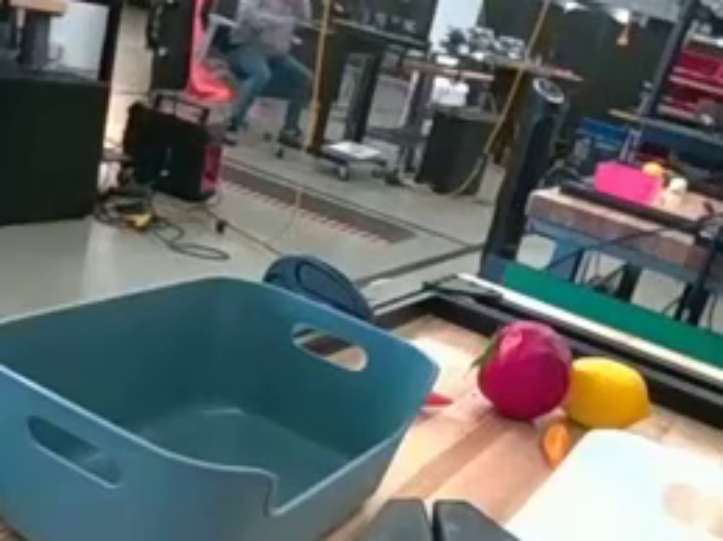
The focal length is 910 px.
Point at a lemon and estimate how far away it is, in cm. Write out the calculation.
Pixel: (607, 394)
Edge pixels: (568, 393), (646, 393)
Size in the image = 646 − 568 = 78 px
Physical size ≈ 5.6 cm
Distance = focal length × physical size ÷ size in the image = 910 × 5.6 ÷ 78 = 65.3 cm
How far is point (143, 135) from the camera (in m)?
4.425
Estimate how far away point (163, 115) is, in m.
4.363
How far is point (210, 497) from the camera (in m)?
0.329
